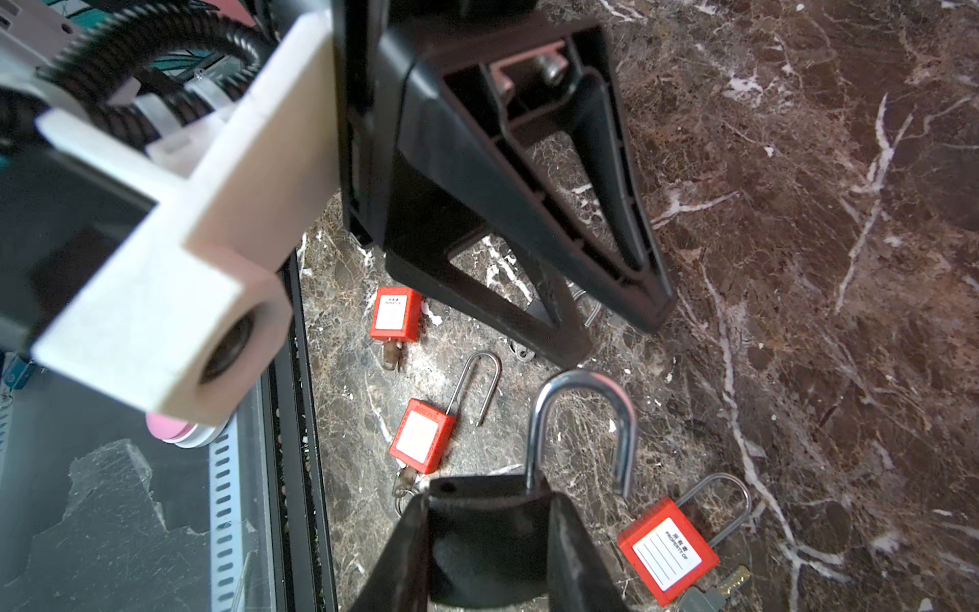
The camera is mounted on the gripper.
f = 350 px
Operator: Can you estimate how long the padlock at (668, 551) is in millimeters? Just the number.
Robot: 90
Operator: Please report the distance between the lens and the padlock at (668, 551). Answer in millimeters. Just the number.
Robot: 216
